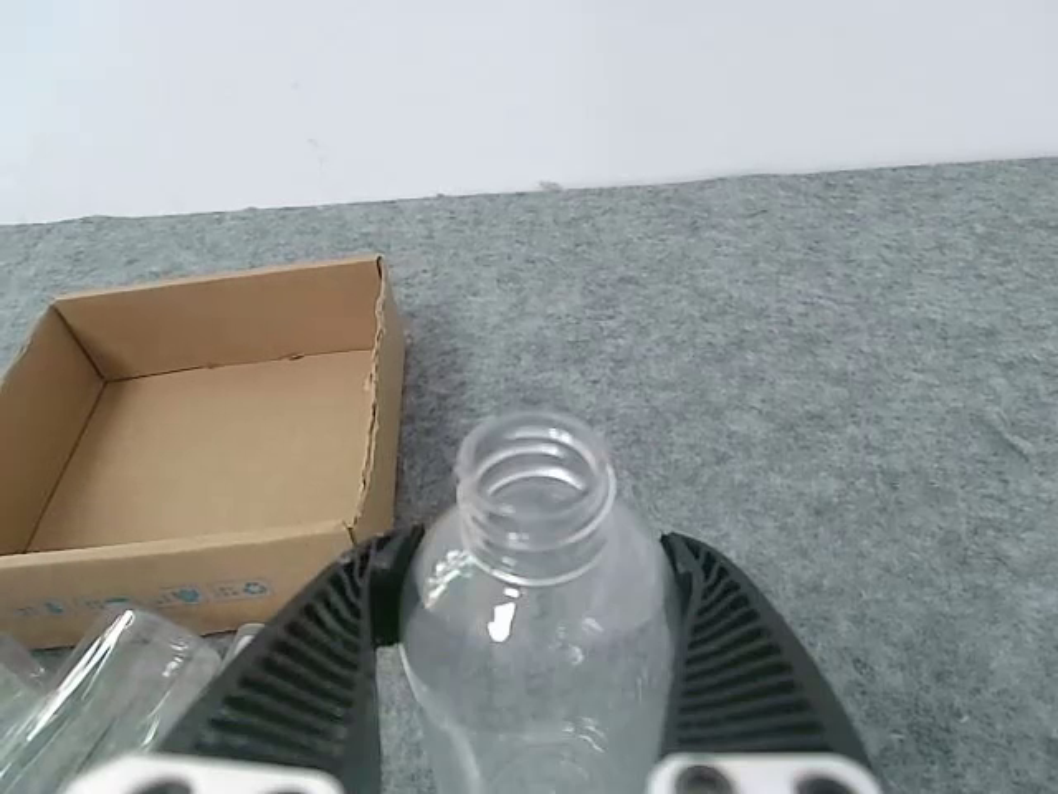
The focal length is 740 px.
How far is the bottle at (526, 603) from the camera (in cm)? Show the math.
Physical span ≈ 4.2 cm
Edge pixels: (402, 603), (676, 603)
Span in pixels = 676 − 402 = 274 px
Distance from the camera = focal length × physical span ÷ span in pixels = 740 × 4.2 ÷ 274 = 11.3 cm
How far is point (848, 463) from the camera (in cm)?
30.6
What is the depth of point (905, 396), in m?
0.33
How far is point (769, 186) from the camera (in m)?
0.46
